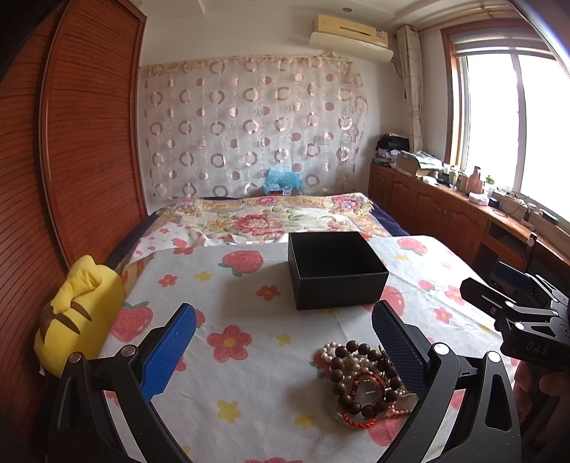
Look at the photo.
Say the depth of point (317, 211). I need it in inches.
54.2 in

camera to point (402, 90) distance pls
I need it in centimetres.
178.3 cm

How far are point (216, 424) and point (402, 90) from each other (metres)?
2.882 m

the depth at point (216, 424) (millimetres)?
147 mm

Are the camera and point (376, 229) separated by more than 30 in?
yep

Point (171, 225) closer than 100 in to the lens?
yep

